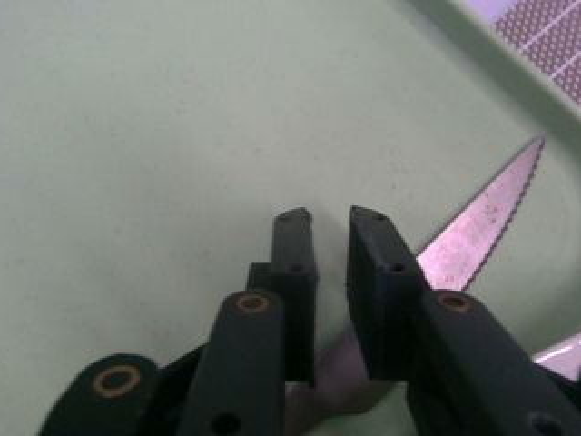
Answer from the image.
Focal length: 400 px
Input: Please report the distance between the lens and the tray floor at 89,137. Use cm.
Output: about 14.0 cm
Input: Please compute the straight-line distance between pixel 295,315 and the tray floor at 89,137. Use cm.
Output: about 10.7 cm
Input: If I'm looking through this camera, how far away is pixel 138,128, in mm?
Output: about 138 mm
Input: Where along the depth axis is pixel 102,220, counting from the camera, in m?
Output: about 0.136 m
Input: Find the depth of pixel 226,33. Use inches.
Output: about 5.4 in
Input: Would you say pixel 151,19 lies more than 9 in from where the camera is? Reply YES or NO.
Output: NO
